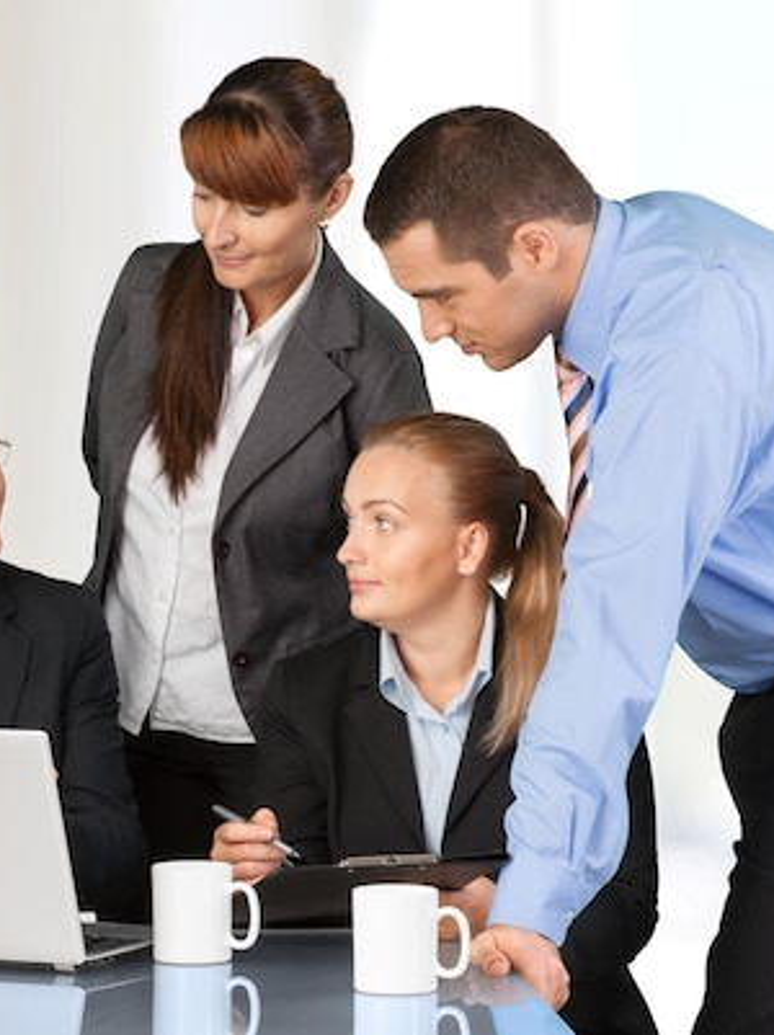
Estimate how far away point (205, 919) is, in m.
2.398
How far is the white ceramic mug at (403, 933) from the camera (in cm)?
224.0
